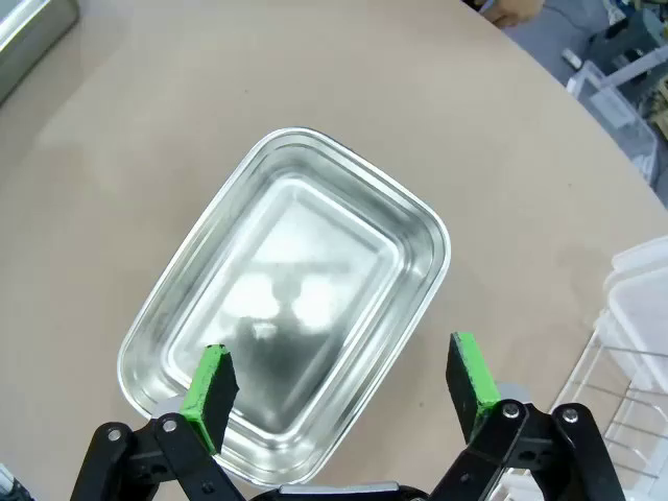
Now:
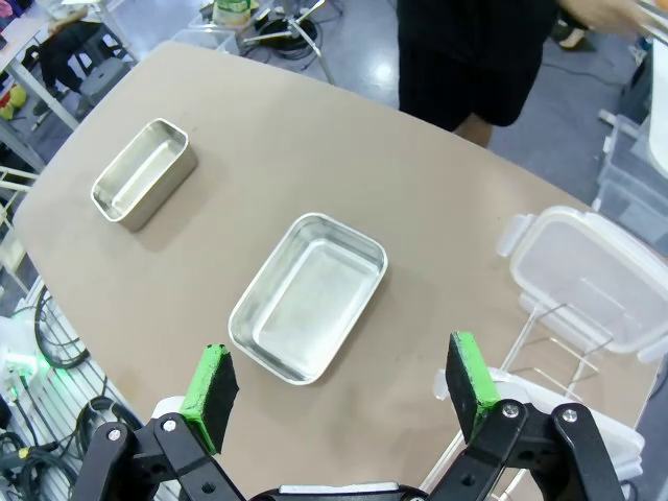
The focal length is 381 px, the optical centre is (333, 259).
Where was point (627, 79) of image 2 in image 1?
[601, 29]
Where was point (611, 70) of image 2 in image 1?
[583, 14]
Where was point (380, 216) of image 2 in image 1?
[406, 145]
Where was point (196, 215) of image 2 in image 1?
[62, 110]
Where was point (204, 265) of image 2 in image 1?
[68, 210]
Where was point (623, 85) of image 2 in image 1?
[594, 32]
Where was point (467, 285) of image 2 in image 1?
[529, 285]
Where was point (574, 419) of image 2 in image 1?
on the gripper
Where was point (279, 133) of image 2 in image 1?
out of view
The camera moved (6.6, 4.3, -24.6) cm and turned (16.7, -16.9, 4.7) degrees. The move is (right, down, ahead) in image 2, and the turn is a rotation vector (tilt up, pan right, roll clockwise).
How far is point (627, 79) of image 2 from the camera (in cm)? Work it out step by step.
Match in image 1: (601, 29)
Lens distortion: too large to triangulate
Estimated depth: about 151.6 cm
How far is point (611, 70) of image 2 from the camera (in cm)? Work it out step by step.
Match in image 1: (583, 14)
Lens distortion: too large to triangulate
Estimated depth: about 155.9 cm
